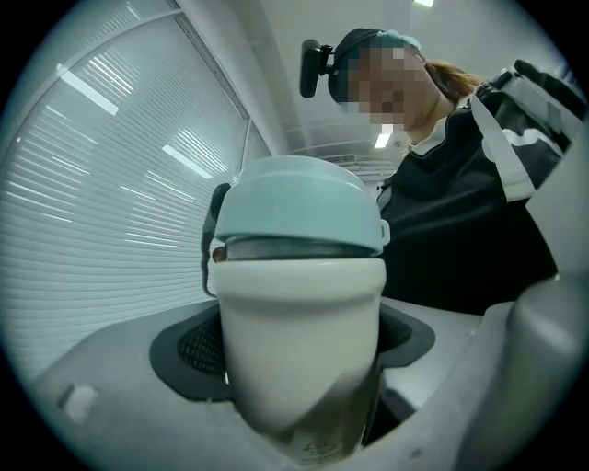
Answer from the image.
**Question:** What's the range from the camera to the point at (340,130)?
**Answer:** 215.3 cm

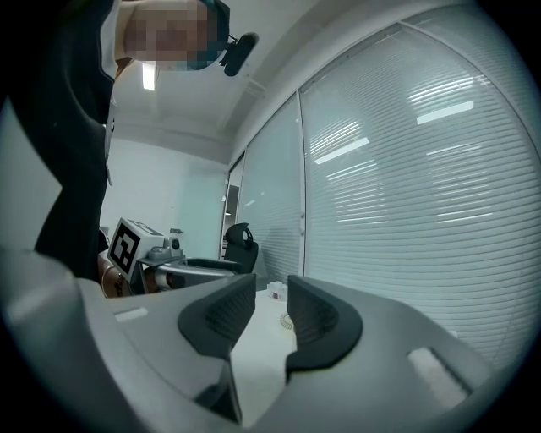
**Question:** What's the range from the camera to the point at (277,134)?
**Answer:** 108.1 cm

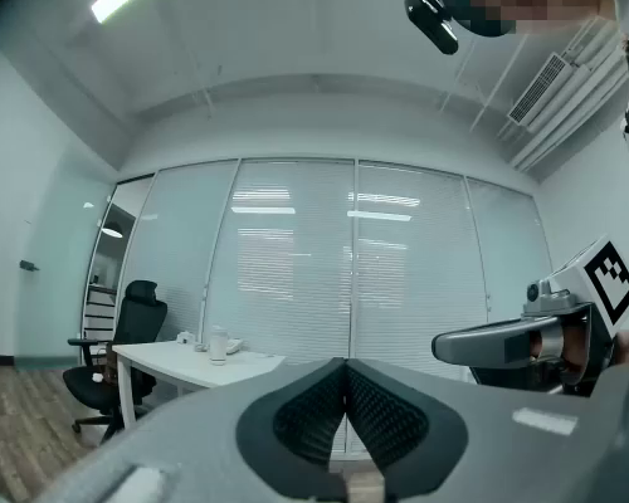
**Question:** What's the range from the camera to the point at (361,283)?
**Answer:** 125.2 cm

